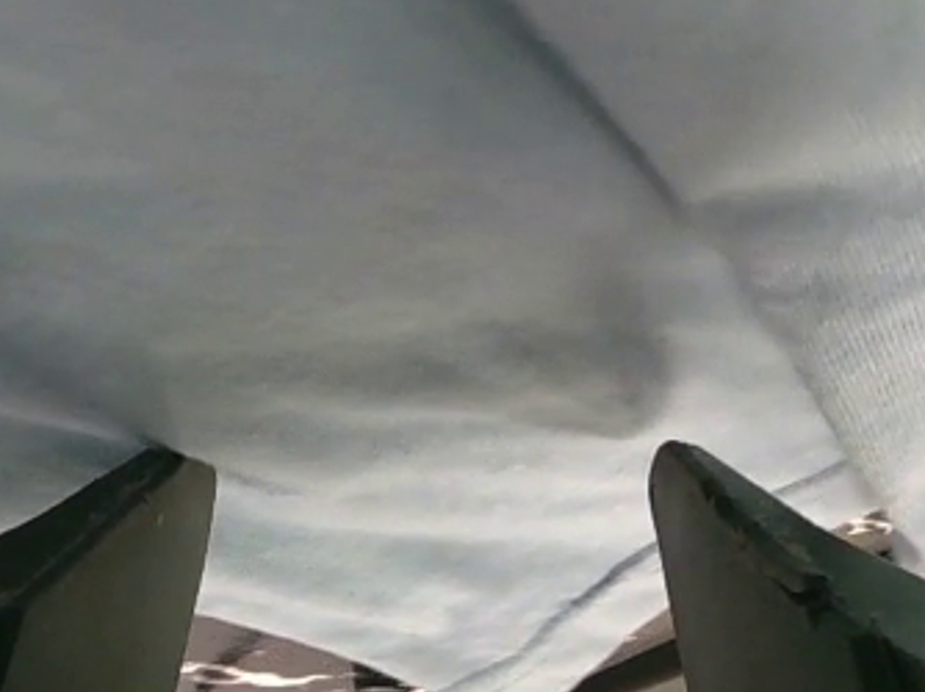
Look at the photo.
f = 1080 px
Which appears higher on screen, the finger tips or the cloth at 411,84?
The cloth at 411,84.
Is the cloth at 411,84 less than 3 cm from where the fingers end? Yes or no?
No.
